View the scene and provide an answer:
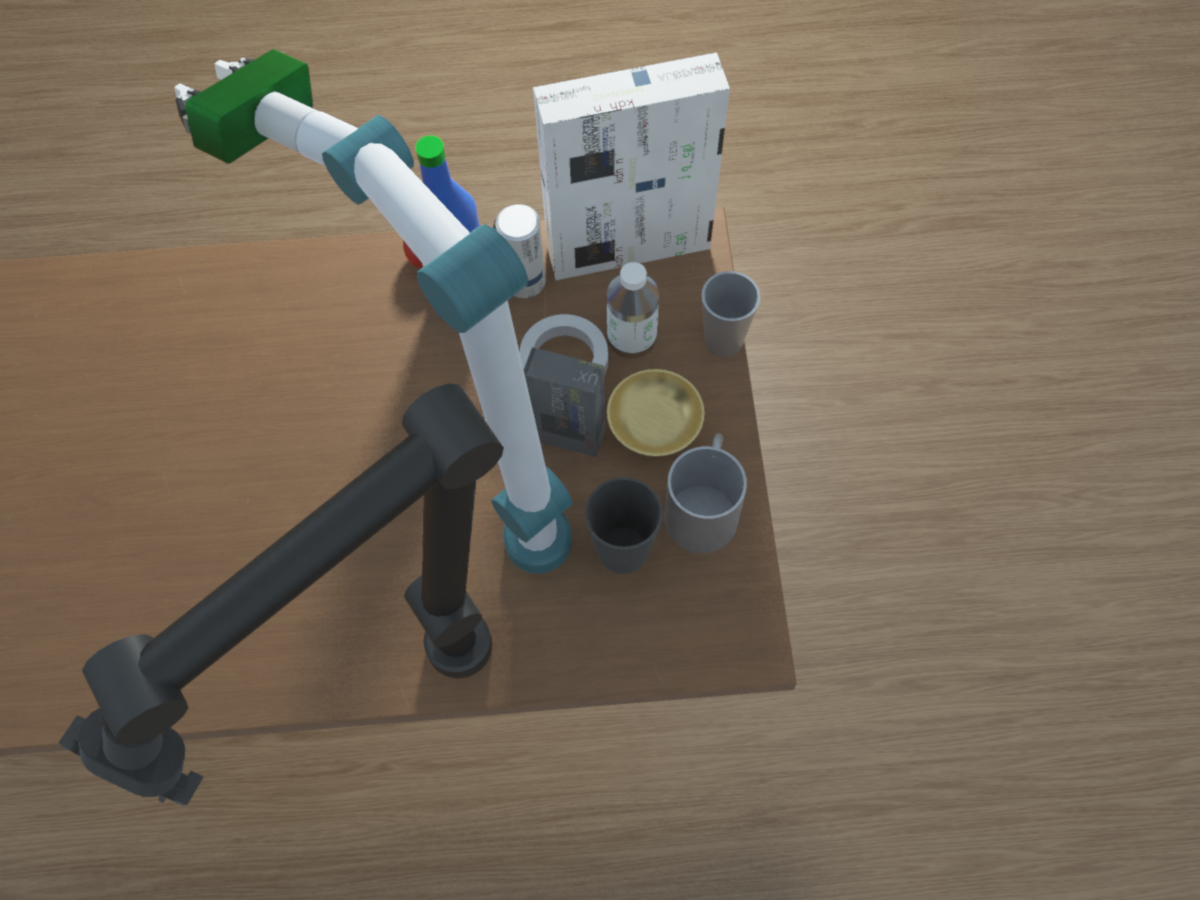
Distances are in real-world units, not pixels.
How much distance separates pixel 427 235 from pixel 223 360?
0.64 meters

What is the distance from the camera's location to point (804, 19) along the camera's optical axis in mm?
2681

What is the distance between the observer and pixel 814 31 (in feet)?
8.75

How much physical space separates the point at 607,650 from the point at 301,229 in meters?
1.43

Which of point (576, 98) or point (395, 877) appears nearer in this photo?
point (576, 98)

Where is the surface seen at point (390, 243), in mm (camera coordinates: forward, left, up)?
(1594, 276, 272)

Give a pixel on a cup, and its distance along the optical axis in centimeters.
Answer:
(623, 522), 140.4 centimeters

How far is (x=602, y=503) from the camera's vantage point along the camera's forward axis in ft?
4.42

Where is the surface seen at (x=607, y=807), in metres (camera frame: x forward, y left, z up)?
(1.966, -0.012, -0.581)

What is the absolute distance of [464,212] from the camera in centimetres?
136.6

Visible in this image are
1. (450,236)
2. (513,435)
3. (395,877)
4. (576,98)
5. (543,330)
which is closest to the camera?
(450,236)

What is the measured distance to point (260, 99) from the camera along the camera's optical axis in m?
1.18

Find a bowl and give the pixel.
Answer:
(655,412)

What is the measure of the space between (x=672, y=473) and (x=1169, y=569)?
122.6 cm

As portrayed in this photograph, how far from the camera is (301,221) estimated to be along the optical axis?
2466 mm

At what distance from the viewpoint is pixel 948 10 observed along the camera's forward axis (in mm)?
2687

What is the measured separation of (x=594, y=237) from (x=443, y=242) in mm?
562

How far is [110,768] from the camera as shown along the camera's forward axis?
1010mm

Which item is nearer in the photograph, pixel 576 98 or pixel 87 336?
pixel 576 98
